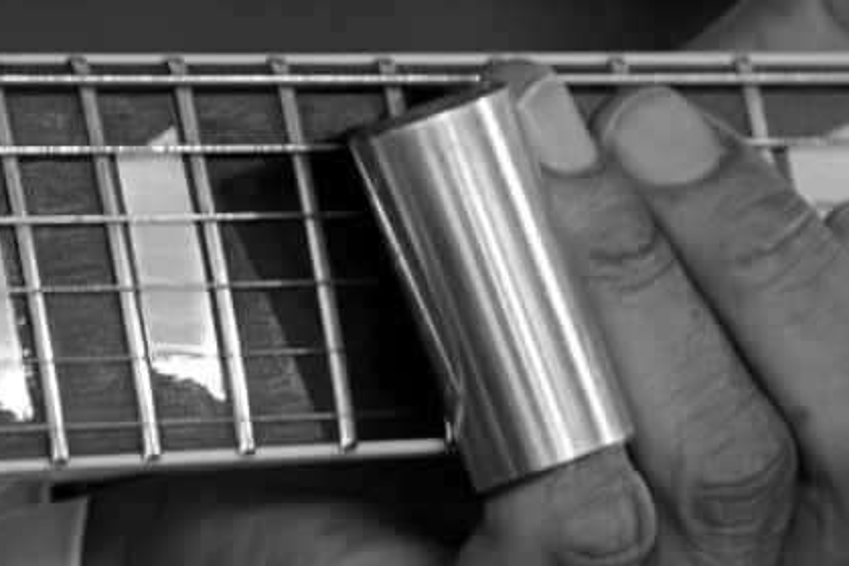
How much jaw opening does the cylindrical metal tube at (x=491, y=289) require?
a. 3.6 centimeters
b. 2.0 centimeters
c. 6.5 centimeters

b

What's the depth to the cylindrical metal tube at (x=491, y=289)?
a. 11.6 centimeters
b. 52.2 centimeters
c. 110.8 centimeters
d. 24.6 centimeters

b

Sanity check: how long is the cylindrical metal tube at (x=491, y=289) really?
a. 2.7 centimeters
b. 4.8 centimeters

b

